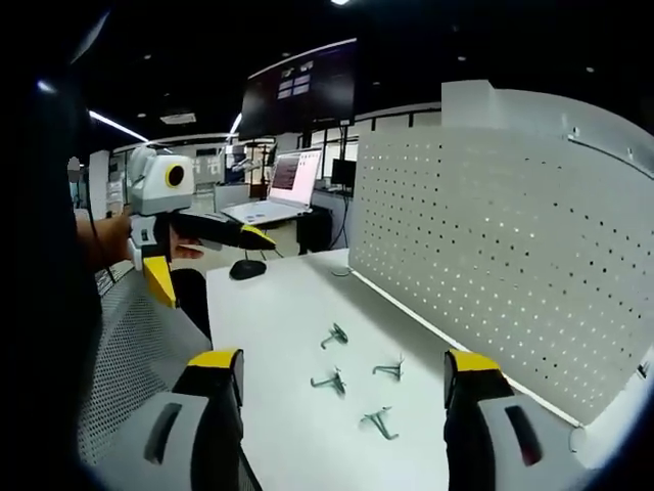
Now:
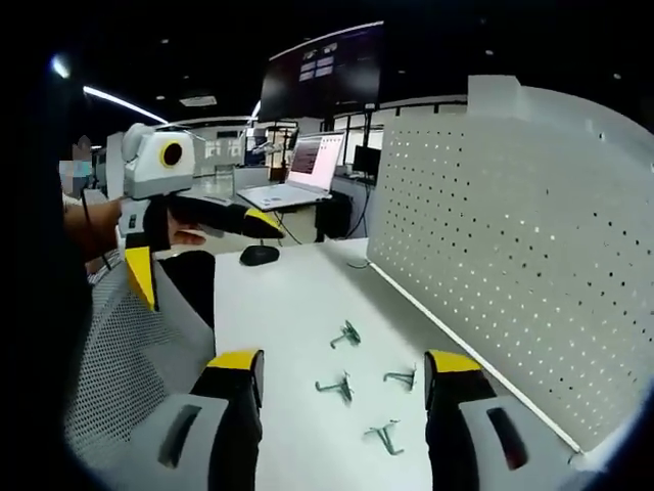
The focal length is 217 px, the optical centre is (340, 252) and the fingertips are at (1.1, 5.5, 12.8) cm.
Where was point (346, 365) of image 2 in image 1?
[336, 362]
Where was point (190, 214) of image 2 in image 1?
[191, 230]
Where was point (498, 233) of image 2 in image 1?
[478, 236]
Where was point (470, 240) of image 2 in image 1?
[448, 244]
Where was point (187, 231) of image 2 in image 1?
[186, 246]
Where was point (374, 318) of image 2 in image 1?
[360, 320]
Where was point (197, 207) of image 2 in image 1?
[197, 223]
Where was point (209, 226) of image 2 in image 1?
[209, 240]
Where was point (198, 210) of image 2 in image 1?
[198, 226]
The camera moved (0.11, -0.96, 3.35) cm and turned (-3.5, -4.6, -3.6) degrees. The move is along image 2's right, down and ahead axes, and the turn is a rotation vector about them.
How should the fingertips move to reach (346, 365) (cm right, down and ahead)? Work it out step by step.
Same point in image 1: (336, 362)
Lens distortion: small
Corrected for the turn = (336, 362) rotated by (3.5, 4.6, 3.6) degrees = (347, 346)
Parallax in y = 346 - 365 = -19 px
Pixels from centre = 346 - 252 = 94 px
Depth = (focal length · move down - pixels from centre · move ahead) / parallax = (217 · (-0.96) - 94 · 3.35) / (-19) = (-208.32 - 314.9) / (-19) = -523.22 / (-19) = 27.5 cm
Right of the camera ≈ 0.8 cm
Down from the camera ≈ 15.9 cm
From the fingertips = (right, down, depth) - fingertips = (0.8, 15.9, 27.5) - (1.1, 5.5, 12.8) = (-0.3, 10.4, 14.7) cm
Between the fingers? no
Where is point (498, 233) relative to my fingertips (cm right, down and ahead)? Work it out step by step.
Same point in image 1: (478, 236)
Lens distortion: too large to triangulate
Estimated depth ≈ 24.7 cm
Right of the camera ≈ 22.4 cm
Down from the camera ≈ -2.7 cm
From the fingertips = (right, down, depth) - fingertips = (22.4, -2.7, 24.7) - (1.1, 5.5, 12.8) = (21.3, -8.2, 11.9) cm
Between the fingers? no
